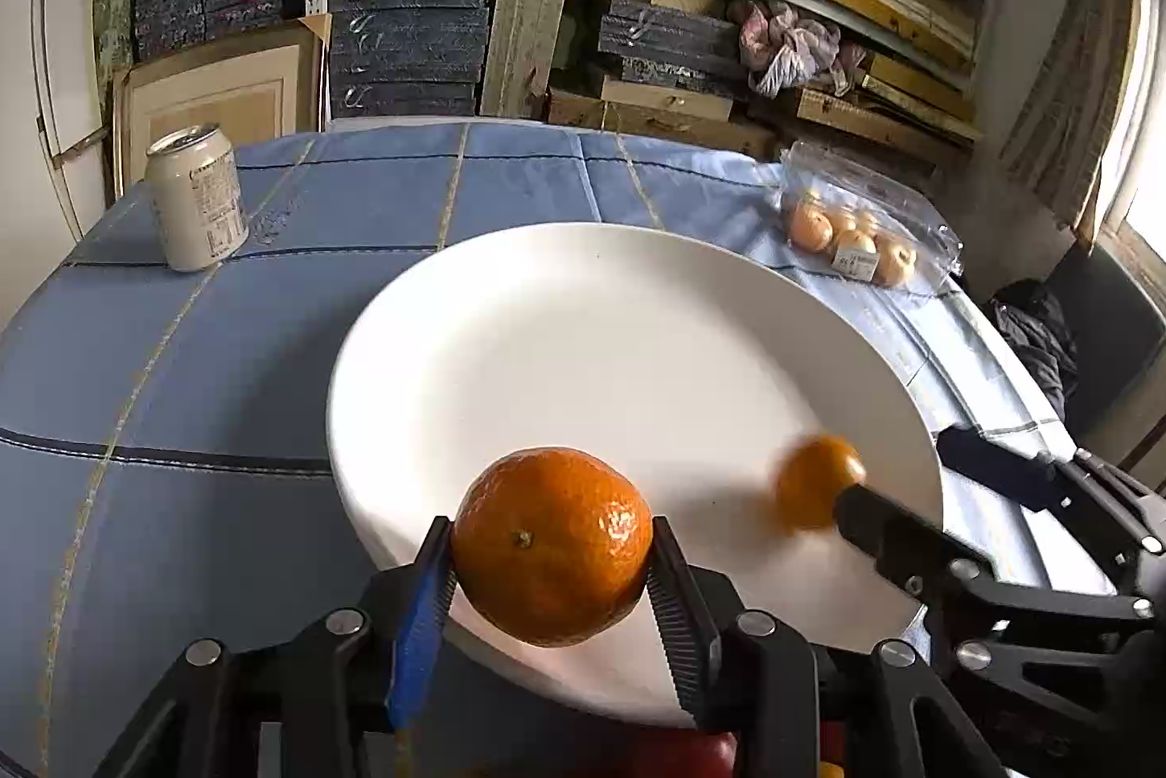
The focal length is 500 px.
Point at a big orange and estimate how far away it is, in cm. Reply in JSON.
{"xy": [551, 536], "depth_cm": 9.6}
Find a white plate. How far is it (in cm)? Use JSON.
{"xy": [663, 354], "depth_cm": 24.3}
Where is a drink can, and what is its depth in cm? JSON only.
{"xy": [189, 165], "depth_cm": 20.9}
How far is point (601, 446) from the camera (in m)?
0.201
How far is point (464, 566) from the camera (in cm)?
10.3
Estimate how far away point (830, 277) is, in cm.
34.5
